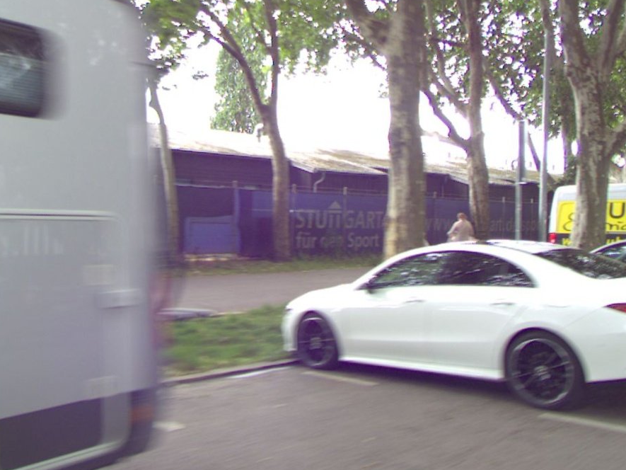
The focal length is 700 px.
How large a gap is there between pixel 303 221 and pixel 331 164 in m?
7.10

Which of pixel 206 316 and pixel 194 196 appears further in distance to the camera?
pixel 194 196

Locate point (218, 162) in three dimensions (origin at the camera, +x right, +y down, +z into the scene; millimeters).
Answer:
(-3475, -2553, 25500)

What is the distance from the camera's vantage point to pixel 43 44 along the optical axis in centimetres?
326

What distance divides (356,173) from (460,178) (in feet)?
28.8

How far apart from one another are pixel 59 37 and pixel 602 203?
612 inches

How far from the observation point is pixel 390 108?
1163 centimetres

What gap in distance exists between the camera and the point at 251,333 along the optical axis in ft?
31.7

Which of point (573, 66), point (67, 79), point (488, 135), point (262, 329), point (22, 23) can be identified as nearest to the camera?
point (22, 23)

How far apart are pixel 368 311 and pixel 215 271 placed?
9.09m

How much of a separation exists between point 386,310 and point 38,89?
196 inches

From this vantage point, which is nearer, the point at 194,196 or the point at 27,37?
the point at 27,37

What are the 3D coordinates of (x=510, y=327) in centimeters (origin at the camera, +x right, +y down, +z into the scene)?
(173, 79, 656)

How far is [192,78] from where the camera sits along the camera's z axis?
18.3 m

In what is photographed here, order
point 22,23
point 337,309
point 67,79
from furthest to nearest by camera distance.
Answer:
point 337,309 > point 67,79 > point 22,23

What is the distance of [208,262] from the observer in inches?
694

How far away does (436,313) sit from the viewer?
7.10m

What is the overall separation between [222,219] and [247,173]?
7475 mm

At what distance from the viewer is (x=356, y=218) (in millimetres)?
23320

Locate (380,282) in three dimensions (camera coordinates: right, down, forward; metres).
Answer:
(0.71, 0.48, 7.71)

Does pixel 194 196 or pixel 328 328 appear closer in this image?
pixel 328 328

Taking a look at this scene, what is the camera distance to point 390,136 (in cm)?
1157

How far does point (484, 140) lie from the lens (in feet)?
88.0
